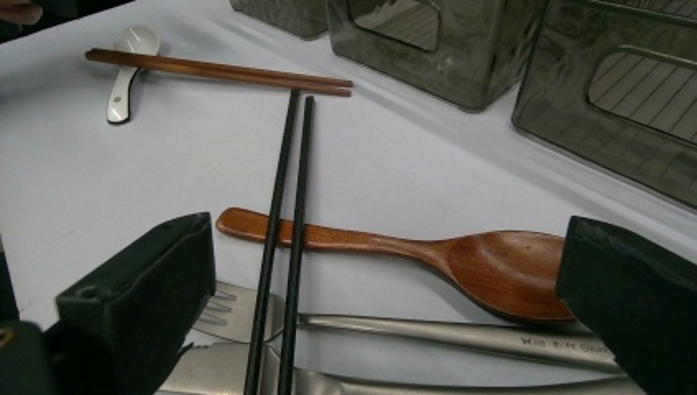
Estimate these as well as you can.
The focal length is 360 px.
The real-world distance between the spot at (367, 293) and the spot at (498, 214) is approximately 3.0 inches.
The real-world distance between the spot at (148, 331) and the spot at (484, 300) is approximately 4.7 inches.
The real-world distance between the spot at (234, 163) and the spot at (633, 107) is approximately 9.6 inches.
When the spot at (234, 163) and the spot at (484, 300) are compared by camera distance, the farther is the spot at (234, 163).
